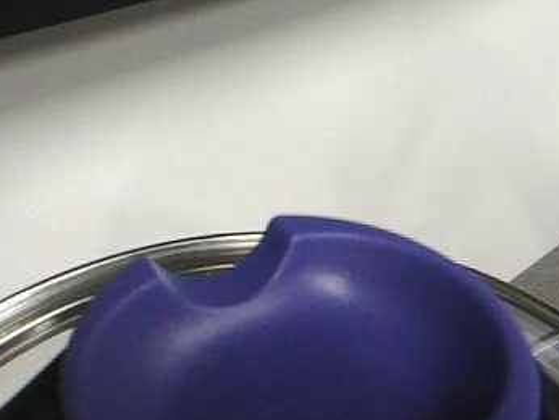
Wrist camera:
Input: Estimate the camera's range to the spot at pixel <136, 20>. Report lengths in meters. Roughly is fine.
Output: From the lens, the spot at pixel <136, 20> is about 0.32 meters away.
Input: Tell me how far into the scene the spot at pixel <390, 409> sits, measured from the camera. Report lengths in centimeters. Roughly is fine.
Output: The range from the camera to the spot at pixel <390, 409> is 11 centimeters.
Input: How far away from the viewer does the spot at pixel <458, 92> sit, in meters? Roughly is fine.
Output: In camera coordinates, the spot at pixel <458, 92> has a depth of 0.49 meters.
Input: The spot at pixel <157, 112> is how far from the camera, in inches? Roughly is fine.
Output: The spot at pixel <157, 112> sits 14 inches from the camera.
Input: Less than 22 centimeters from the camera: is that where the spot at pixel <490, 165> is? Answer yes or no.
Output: no
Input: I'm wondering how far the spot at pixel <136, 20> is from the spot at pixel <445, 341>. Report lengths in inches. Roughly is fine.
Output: The actual distance between the spot at pixel <445, 341> and the spot at pixel <136, 20> is close to 10 inches.
